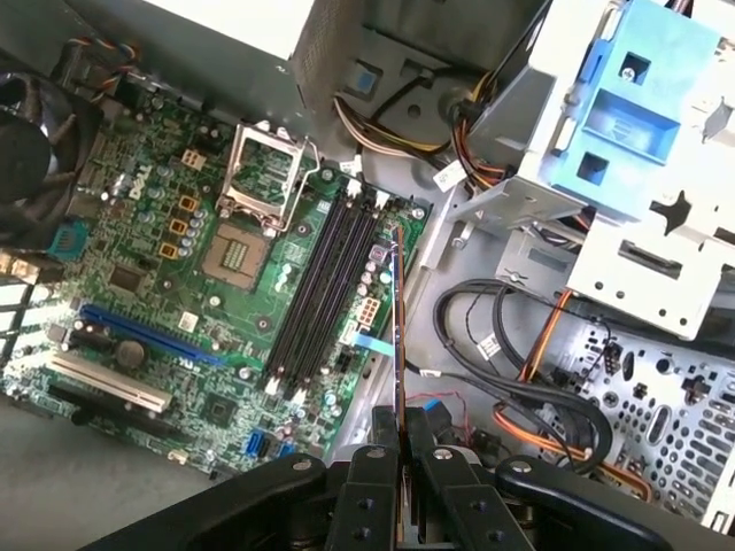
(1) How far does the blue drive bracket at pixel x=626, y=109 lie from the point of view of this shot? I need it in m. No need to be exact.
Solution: about 0.18 m
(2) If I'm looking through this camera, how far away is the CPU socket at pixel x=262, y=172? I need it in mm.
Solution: about 329 mm
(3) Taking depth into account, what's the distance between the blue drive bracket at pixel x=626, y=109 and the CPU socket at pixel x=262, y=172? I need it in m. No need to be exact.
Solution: about 0.23 m
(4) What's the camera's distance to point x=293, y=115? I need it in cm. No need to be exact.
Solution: about 27 cm
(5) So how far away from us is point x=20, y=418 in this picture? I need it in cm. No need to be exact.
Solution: about 32 cm
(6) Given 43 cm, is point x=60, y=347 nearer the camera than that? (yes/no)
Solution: yes
